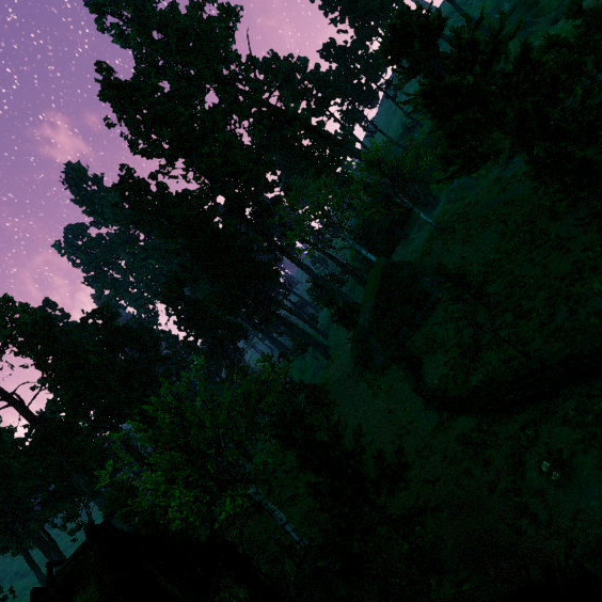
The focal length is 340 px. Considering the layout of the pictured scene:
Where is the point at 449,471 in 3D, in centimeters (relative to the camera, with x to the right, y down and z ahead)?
(537, 613, 1268)

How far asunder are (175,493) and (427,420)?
1092 centimetres

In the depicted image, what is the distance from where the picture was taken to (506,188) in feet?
84.9

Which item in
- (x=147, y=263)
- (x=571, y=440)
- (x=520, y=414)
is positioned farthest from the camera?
(x=147, y=263)

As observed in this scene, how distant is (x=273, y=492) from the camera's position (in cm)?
2529

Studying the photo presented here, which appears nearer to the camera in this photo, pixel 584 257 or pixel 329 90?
pixel 584 257

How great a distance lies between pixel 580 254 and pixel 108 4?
5805 cm

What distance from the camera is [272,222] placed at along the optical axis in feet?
160

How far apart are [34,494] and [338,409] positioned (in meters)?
49.6

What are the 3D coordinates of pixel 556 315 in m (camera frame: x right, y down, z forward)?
(9.66, 0.53, 13.11)

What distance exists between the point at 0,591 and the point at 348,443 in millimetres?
60318

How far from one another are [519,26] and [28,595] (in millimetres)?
121318

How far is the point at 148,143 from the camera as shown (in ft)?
134

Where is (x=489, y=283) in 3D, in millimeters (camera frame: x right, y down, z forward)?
(11191, -1075, 20490)

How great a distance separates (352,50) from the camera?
5783 centimetres

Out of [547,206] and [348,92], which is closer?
[547,206]

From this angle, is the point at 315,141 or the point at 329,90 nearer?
the point at 315,141

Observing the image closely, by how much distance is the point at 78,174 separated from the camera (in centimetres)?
7598

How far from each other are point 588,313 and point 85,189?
8943cm

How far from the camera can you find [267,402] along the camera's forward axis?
14.5m

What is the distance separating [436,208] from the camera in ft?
137

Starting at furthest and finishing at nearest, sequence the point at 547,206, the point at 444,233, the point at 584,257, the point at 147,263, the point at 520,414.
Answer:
1. the point at 147,263
2. the point at 444,233
3. the point at 547,206
4. the point at 584,257
5. the point at 520,414

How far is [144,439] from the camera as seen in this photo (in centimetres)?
1292
